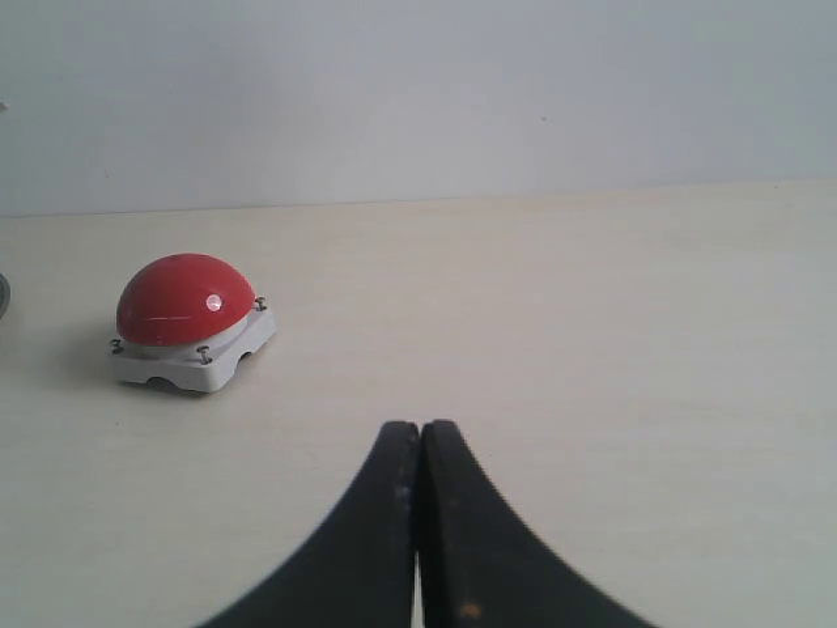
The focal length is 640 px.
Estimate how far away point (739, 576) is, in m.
0.30
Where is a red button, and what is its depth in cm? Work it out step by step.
Location: (183, 302)
Opposite edges: (117, 311), (274, 333)
Span in pixels = √((274 - 117)² + (333 - 311)²) = 159 px
True span ≈ 10.4 cm
Distance = focal length × true span / span in pixels = 640 × 10.4 / 159 = 41.9 cm
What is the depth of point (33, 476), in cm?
37.3
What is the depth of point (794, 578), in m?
0.29
